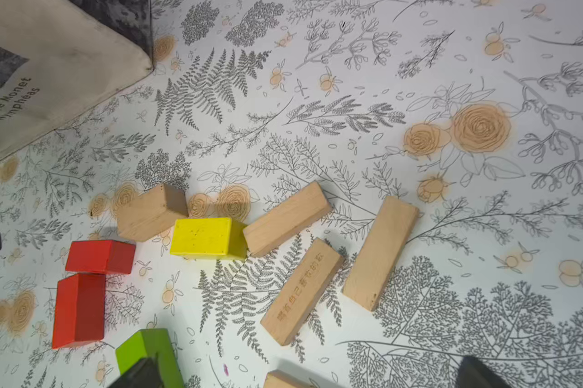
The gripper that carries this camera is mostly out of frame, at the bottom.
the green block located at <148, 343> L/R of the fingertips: left
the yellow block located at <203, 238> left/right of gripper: left
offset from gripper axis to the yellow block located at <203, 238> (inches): 3 left, 2 down
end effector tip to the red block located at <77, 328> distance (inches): 11
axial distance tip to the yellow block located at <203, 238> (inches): 6
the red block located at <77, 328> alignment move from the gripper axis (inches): 8 left, 6 down
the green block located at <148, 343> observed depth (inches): 10
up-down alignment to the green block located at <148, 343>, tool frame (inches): 5 down
